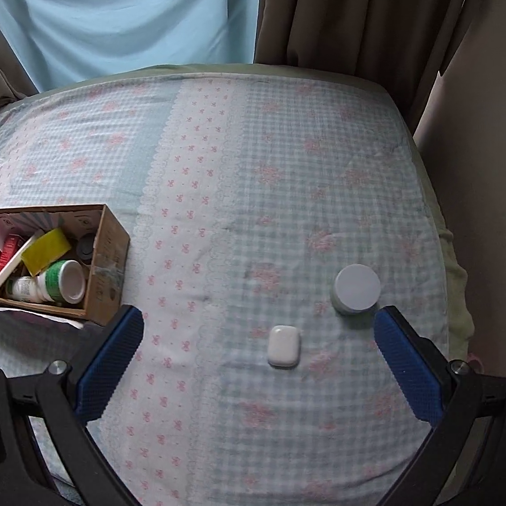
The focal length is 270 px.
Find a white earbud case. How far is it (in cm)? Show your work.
Position in the image: (283, 346)
Opposite edges: (267, 346), (300, 348)
Size in the image = sqrt((300 - 267)**2 + (348 - 346)**2) = 33 px
Actual size ~ 4.2 cm
Depth = focal length * actual size / size in the image = 270 * 4.2 / 33 = 34.4 cm
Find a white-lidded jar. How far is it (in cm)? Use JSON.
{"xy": [358, 289], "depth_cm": 33.5}
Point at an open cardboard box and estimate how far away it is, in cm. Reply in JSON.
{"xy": [107, 266], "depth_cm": 32.5}
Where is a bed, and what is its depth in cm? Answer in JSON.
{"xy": [212, 177], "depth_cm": 45.1}
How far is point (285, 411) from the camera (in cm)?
29.3
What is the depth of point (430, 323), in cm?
33.7
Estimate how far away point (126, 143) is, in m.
0.49
